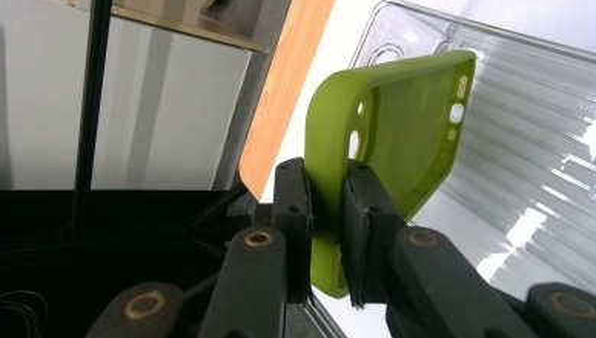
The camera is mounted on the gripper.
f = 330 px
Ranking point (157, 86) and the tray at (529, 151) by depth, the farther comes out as point (157, 86).
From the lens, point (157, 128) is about 132.8 centimeters away.
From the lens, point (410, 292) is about 6.3 centimeters away.
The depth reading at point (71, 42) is 101.2 centimeters.
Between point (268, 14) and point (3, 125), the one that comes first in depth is point (3, 125).
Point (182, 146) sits 143.9 centimeters from the camera.
